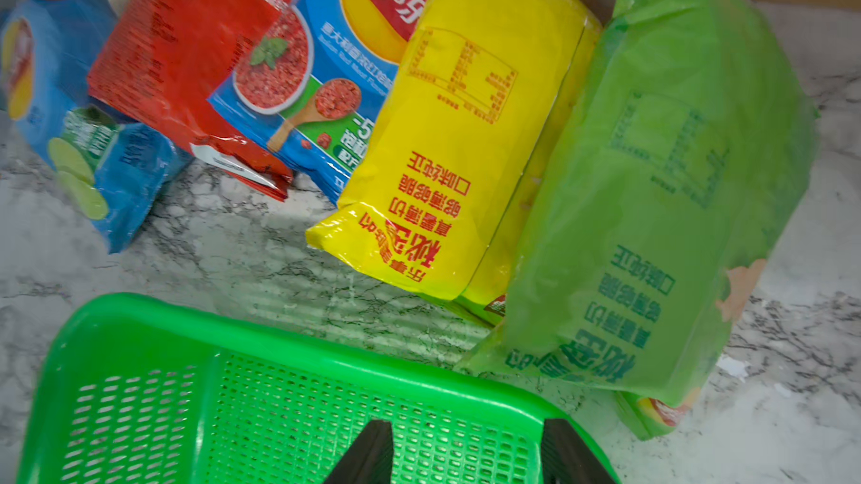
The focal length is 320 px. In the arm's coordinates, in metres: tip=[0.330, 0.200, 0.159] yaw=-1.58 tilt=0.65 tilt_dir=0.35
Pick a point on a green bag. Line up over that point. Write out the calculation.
Green bag: at (676, 183)
Where the gripper would land: (489, 395)
Error right in the picture ≈ 0.076 m
Error up in the picture ≈ 0.083 m
Picture right, in the arm's axes = (cos(yaw), sin(yaw)) = (cos(-1.58), sin(-1.58)) = (-0.009, -1.000)
Picture up, in the arm's axes = (-sin(yaw), cos(yaw)) = (1.000, -0.009)
Move = error right × picture right + error up × picture up = 0.076 × (-0.009, -1.000) + 0.083 × (1.000, -0.009) = (0.082, -0.077) m
Target = tip + move = (0.330, 0.200) + (0.082, -0.077) = (0.412, 0.123) m
Distance to move = √(0.082² + (-0.077)²) = 0.112 m
Lined up already (within 0.02 m)? 0.112 ≥ 0.02, so no
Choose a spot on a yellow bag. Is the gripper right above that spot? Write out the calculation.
Yellow bag: at (426, 224)
Where the gripper would land: (489, 395)
Error right in the picture ≈ -0.032 m
Error up in the picture ≈ 0.075 m
Picture right, in the arm's axes = (cos(yaw), sin(yaw)) = (cos(-1.58), sin(-1.58)) = (-0.009, -1.000)
Picture up, in the arm's axes = (-sin(yaw), cos(yaw)) = (1.000, -0.009)
Move = error right × picture right + error up × picture up = -0.032 × (-0.009, -1.000) + 0.075 × (1.000, -0.009) = (0.075, 0.031) m
Target = tip + move = (0.330, 0.200) + (0.075, 0.031) = (0.405, 0.231) m
Distance to move = √(0.075² + 0.031²) = 0.081 m
Lined up (within 0.02 m)? 0.081 ≥ 0.02, so no
